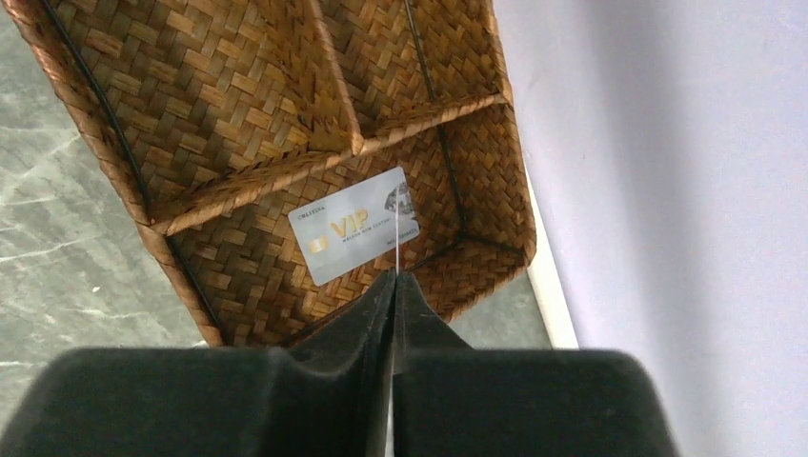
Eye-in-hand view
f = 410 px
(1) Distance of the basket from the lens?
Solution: 23.1 centimeters
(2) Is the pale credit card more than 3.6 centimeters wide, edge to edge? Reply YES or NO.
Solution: YES
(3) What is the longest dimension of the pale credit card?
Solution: 8.4 centimeters
